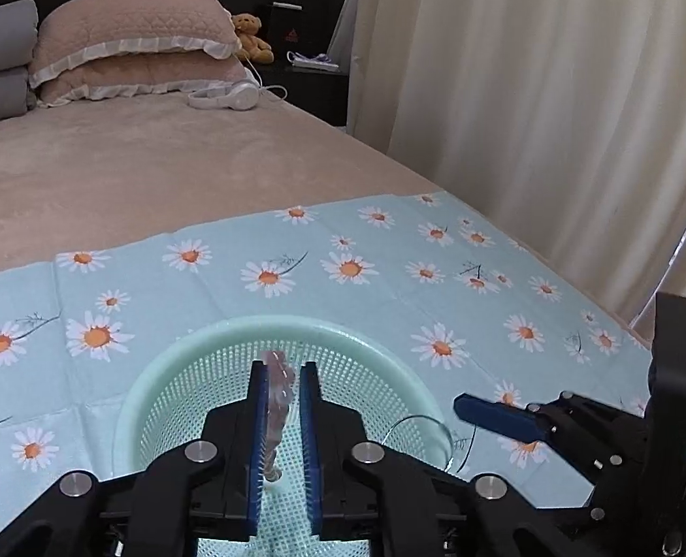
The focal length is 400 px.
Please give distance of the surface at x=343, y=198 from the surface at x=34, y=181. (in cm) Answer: Estimated: 52.8 centimeters.
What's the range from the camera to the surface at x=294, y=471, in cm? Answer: It's 26.9 centimeters away.
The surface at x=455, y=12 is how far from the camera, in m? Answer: Roughly 1.106 meters.
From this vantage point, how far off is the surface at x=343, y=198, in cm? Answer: Looks like 65.4 centimeters.
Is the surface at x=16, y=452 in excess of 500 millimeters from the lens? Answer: no
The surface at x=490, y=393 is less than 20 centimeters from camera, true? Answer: no
